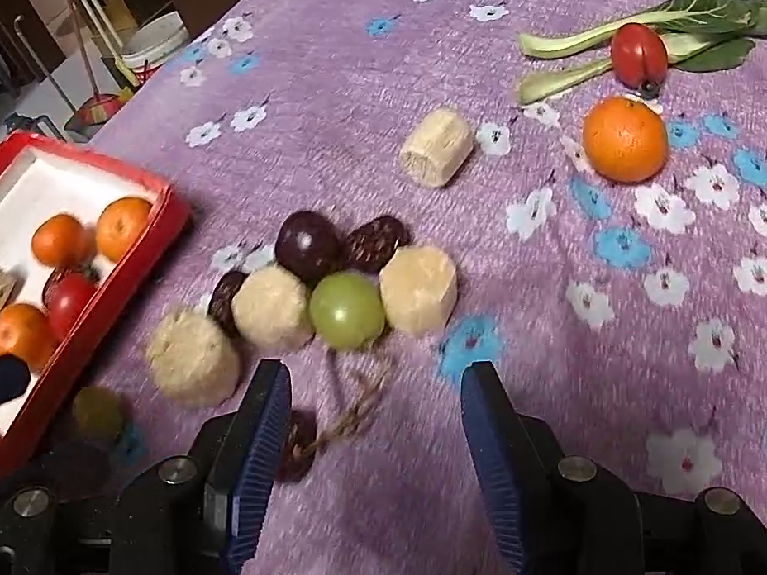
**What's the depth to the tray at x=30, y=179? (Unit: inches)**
About 12.4 in

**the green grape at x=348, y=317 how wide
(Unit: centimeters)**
About 2.5 cm

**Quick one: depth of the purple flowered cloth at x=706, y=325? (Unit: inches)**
About 5.8 in

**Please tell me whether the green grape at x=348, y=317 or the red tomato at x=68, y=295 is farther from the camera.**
The red tomato

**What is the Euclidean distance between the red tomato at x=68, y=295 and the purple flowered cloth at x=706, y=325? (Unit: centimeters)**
About 26.1 cm

